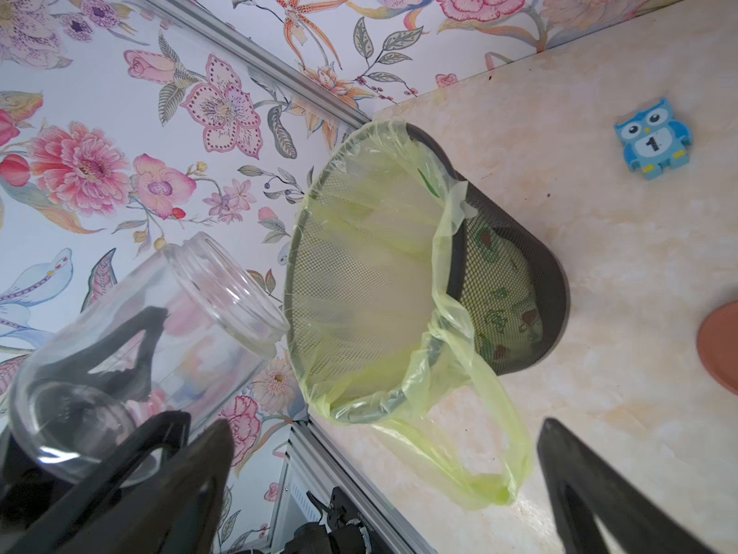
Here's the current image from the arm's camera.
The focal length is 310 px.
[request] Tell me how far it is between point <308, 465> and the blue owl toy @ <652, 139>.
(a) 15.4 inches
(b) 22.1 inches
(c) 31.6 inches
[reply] c
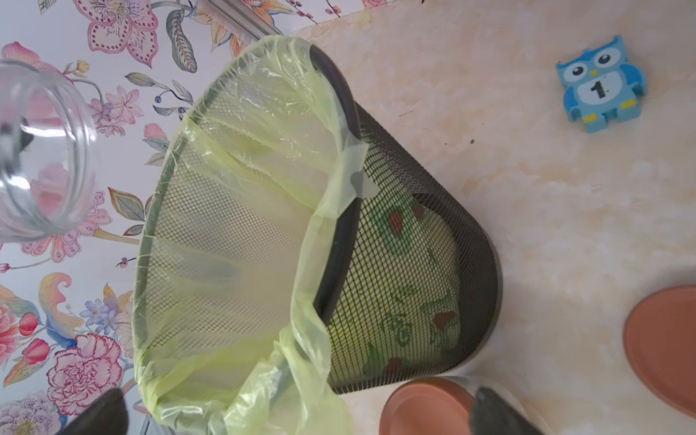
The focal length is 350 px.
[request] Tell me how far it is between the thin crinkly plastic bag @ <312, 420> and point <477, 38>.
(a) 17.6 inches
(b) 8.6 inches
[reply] a
